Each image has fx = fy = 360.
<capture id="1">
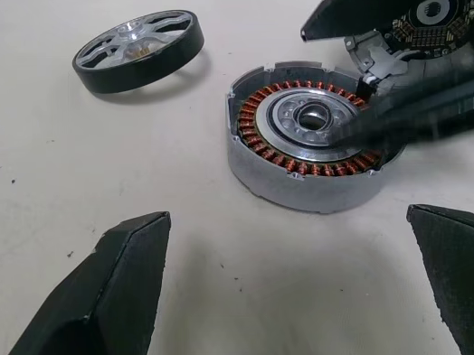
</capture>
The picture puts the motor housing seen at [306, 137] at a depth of 15.2 cm.
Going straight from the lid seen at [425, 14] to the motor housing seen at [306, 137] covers 7.2 cm.
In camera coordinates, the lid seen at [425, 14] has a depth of 14.6 cm.
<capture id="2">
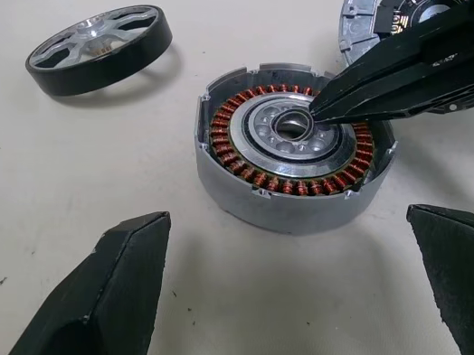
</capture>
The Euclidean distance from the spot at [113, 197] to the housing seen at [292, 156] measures 7.8 cm.
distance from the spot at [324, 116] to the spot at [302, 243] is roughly 5.2 cm
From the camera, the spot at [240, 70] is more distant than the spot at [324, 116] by 2.5 cm.
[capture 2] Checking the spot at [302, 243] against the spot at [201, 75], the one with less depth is the spot at [302, 243].
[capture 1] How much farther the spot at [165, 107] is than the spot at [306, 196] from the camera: 6.0 cm.
